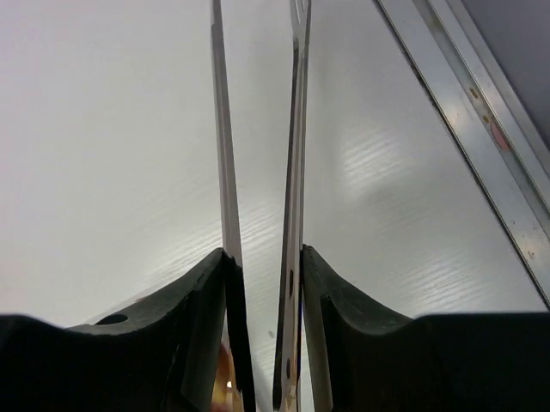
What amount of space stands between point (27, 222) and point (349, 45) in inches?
14.31

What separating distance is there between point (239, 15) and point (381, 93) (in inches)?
5.27

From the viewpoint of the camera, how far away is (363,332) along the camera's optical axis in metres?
0.040

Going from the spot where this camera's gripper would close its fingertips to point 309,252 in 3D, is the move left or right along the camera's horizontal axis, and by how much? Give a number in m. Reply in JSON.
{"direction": "right", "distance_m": 0.018}

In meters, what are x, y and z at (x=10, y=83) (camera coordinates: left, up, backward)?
(0.280, 0.132, -0.354)

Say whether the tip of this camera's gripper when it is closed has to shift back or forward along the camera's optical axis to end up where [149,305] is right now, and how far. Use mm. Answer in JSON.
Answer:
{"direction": "back", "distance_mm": 65}

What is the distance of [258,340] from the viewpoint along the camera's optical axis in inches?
11.42

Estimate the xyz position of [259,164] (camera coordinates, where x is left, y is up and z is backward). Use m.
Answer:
(0.014, 0.036, -0.280)

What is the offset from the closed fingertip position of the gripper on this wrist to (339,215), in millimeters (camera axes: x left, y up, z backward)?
(-53, 14, -114)

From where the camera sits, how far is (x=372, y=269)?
258 mm

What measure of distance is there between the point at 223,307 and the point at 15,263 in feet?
1.186

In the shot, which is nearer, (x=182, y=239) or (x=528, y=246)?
(x=528, y=246)

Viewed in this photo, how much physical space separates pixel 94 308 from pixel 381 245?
0.283 m

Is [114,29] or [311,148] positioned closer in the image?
[311,148]

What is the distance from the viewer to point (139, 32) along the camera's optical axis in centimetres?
30.5

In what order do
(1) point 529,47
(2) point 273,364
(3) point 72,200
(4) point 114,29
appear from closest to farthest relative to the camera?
(1) point 529,47, (2) point 273,364, (4) point 114,29, (3) point 72,200

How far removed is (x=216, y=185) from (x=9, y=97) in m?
0.260

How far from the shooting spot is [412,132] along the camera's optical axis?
9.62 inches

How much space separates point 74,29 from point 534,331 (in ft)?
1.351

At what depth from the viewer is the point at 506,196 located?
0.761 feet

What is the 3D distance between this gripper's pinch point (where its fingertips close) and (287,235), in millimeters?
128

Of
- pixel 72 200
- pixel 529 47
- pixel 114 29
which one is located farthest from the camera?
pixel 72 200

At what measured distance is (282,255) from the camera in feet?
0.915

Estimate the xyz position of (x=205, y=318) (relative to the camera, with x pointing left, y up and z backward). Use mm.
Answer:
(19, -30, -92)

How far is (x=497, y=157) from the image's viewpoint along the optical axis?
232 mm

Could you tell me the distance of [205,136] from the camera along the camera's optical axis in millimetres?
292

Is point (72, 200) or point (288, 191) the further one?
point (72, 200)
